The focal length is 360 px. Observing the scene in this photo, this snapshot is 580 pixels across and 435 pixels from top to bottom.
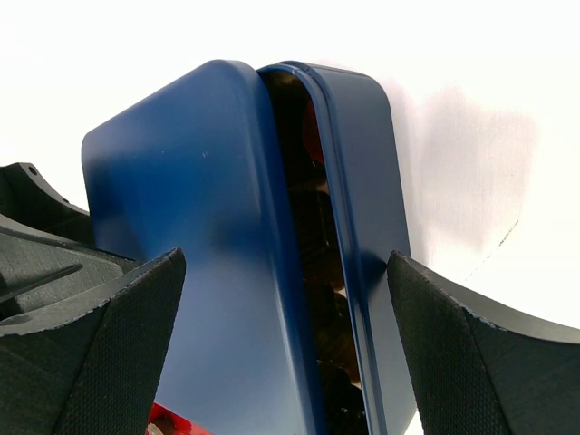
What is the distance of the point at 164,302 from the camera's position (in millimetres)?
128

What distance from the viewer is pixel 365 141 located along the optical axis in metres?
0.141

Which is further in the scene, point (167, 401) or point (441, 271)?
point (167, 401)

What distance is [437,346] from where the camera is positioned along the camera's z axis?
104 mm

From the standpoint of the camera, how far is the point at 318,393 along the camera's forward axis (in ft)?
0.479

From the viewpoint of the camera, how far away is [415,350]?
0.122 m

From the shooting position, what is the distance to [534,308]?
5.79 inches

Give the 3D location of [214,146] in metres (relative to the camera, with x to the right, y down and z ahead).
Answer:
(-0.031, -0.028, 0.142)

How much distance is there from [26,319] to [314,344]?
10.0 centimetres

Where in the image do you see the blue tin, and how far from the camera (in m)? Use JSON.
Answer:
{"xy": [367, 181], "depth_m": 0.141}

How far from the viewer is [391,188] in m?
0.157

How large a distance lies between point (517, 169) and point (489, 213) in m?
0.021

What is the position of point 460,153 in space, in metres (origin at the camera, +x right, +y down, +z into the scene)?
(0.073, -0.027, 0.151)

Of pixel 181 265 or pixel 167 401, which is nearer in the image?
pixel 181 265

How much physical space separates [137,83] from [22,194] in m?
0.117

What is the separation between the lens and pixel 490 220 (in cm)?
15.0

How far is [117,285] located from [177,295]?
0.041m

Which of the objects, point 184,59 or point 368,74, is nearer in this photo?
point 368,74
